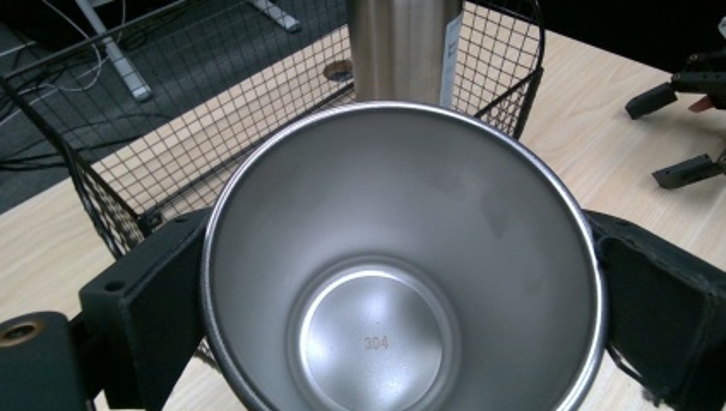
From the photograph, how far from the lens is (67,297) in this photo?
32.1cm

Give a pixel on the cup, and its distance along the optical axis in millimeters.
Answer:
(403,257), 125 millimeters

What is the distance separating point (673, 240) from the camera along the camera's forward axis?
1.022 feet

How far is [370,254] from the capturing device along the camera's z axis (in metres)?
0.125

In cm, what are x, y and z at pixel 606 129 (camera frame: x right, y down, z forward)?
(26.1, -8.2, 39.4)

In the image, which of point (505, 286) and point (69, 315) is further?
point (69, 315)

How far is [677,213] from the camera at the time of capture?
1.071ft

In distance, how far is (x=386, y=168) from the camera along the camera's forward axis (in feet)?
0.354

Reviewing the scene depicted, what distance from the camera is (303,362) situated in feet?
0.358

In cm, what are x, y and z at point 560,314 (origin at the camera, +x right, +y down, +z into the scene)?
(4.6, 2.5, 8.5)

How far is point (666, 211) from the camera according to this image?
32.8 cm

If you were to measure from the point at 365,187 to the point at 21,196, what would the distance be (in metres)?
1.655

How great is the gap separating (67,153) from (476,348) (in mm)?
212

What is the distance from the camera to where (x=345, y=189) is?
0.109 metres

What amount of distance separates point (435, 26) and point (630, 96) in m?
0.305

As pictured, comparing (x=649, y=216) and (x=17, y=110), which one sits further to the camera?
(x=17, y=110)

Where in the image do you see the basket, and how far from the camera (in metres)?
[129,161], 0.417 metres

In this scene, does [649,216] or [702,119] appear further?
[702,119]

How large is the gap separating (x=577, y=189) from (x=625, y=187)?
0.044 m
